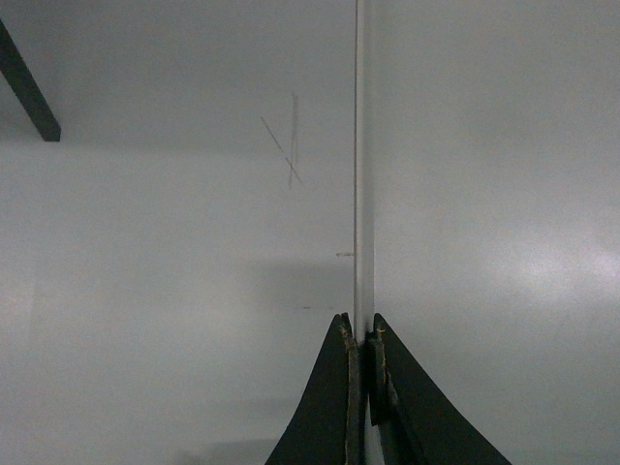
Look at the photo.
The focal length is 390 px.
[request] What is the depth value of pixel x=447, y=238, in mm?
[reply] 116 mm
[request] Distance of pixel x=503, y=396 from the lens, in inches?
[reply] 4.2 in
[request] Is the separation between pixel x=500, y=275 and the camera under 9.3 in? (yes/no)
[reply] yes
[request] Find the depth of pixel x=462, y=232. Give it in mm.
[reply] 117 mm
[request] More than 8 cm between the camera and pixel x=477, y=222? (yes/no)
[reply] yes
